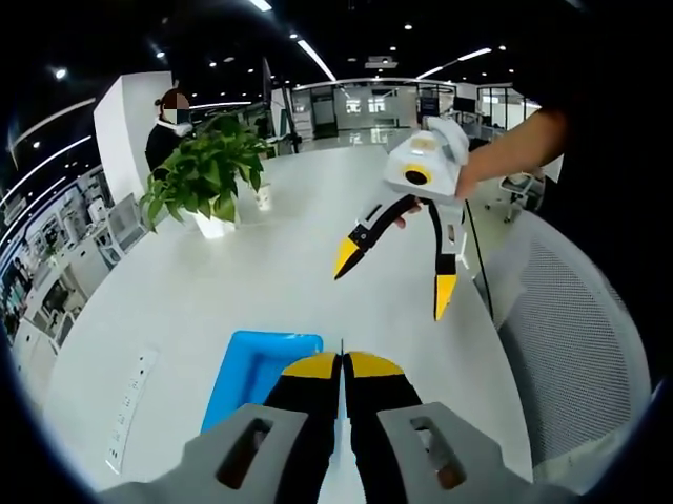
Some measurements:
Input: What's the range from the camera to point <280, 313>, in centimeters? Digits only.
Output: 34.6
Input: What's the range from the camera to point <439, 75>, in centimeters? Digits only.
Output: 400.4
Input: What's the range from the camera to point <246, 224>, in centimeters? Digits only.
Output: 63.9
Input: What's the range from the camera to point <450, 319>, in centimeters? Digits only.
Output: 29.4
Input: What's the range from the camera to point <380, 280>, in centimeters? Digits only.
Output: 38.3
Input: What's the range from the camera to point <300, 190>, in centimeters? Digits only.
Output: 82.4
